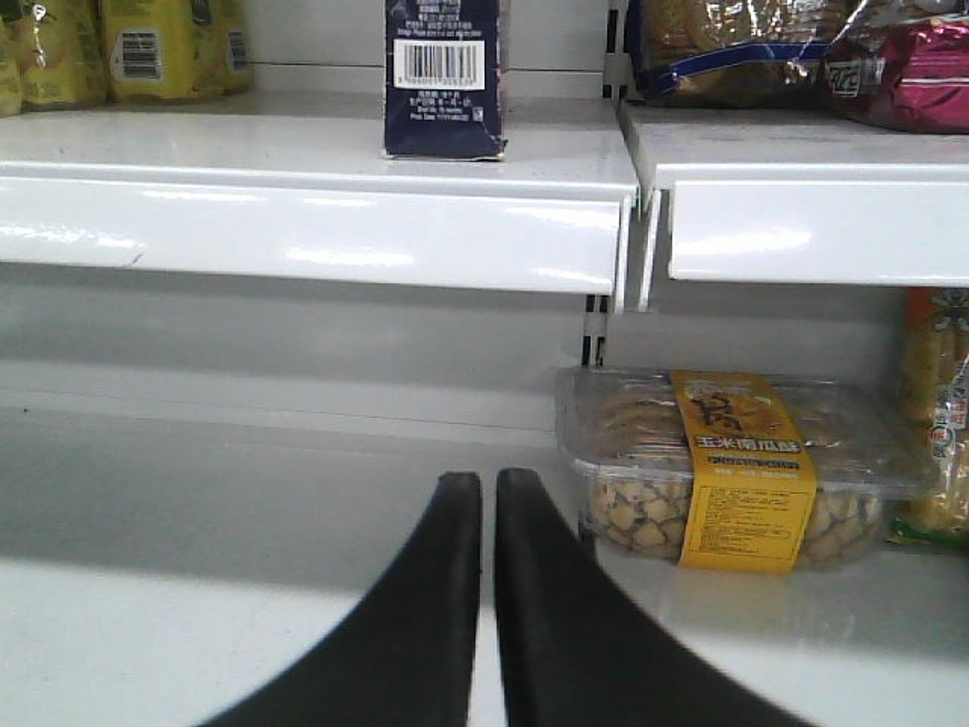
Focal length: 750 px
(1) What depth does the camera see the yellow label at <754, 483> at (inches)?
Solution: 18.3 inches
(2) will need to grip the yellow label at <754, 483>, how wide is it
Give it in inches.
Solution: 2.9 inches
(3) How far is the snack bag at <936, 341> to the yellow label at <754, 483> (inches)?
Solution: 7.4 inches
